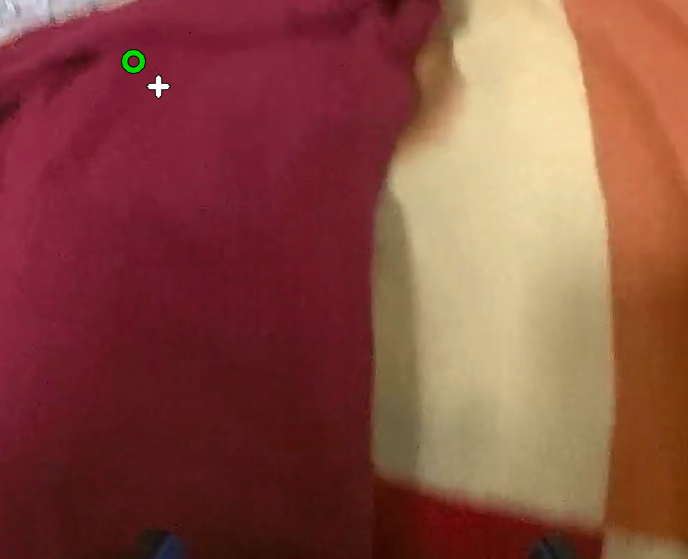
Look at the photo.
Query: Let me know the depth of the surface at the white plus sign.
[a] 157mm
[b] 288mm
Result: b
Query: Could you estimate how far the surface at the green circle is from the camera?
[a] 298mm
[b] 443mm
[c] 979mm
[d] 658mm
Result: a
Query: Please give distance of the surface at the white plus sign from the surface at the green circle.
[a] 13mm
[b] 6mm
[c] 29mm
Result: c
